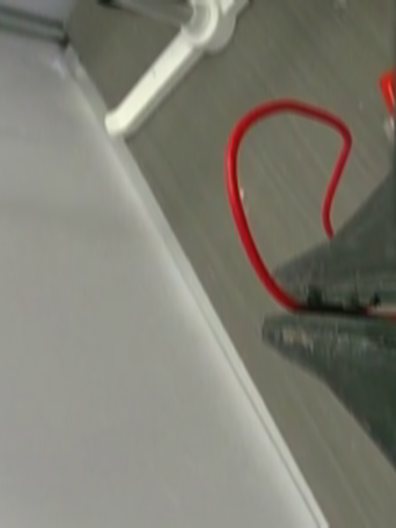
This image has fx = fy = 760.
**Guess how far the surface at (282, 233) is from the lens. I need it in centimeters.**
About 78.0 cm.

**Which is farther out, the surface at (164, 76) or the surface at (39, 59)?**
The surface at (39, 59).

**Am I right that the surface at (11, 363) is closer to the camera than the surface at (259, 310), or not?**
Yes.

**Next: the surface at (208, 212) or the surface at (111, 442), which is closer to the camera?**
The surface at (111, 442).

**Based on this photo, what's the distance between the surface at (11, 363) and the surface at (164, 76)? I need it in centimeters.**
About 38.8 cm.

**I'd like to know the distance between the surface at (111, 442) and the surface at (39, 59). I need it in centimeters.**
About 57.0 cm.

